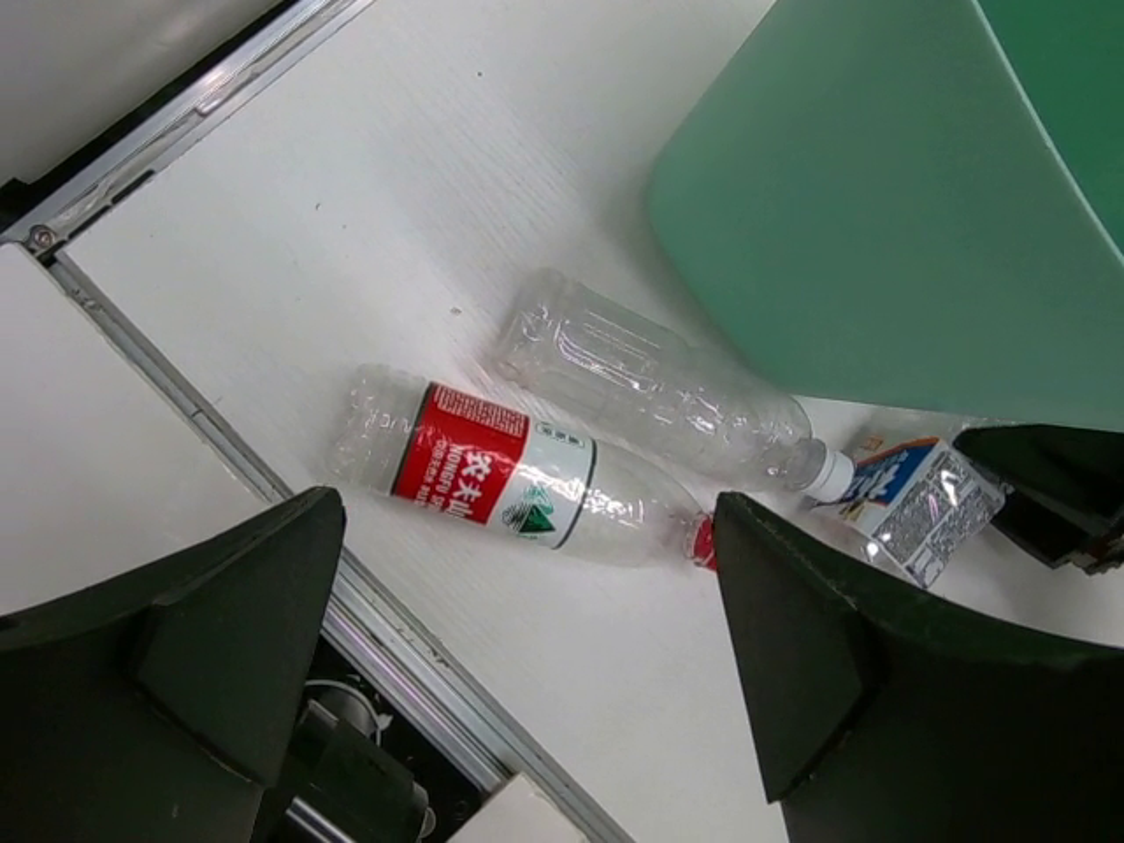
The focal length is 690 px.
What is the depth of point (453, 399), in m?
0.34
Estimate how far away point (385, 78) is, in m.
0.38
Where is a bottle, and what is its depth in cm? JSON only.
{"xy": [571, 346], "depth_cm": 34.5}
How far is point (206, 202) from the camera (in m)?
0.36
